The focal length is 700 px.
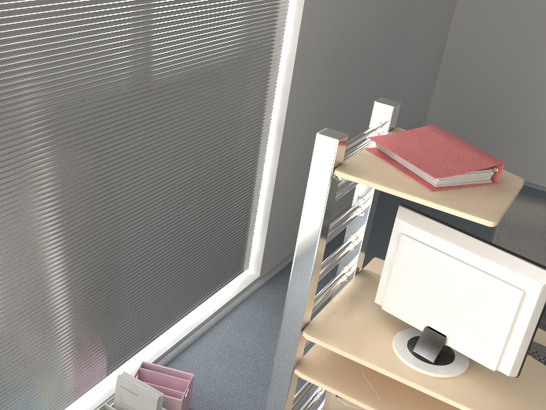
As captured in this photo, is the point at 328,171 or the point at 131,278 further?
the point at 131,278

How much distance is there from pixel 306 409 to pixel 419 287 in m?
0.85

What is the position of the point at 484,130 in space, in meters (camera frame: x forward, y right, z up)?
(6.42, 1.89, 0.67)

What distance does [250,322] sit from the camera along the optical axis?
12.6ft

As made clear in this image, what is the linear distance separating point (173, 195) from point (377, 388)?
1290 mm

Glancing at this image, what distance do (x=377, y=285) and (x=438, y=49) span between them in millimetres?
4011

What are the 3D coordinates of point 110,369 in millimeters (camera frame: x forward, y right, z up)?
(3144, -741, -751)

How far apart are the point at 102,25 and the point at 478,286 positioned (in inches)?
58.5

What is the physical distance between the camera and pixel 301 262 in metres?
2.23

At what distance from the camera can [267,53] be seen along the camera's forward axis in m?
3.50

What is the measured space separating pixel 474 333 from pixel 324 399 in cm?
97

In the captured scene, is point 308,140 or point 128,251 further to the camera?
point 308,140

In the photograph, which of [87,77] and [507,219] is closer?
[87,77]

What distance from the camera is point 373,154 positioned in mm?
2224

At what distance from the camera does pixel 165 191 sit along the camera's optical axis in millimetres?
3068

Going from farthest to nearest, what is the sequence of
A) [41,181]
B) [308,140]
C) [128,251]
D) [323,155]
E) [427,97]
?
[427,97]
[308,140]
[128,251]
[41,181]
[323,155]

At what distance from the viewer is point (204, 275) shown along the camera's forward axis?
12.1 feet

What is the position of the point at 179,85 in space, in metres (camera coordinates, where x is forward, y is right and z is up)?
(2.89, -0.39, 0.50)

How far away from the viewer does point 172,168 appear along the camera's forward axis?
3.06 metres

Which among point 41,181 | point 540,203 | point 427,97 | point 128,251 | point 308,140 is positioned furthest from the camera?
point 427,97

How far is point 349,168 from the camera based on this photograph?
209 cm

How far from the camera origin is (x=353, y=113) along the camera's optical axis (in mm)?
4742

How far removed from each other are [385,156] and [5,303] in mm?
1381
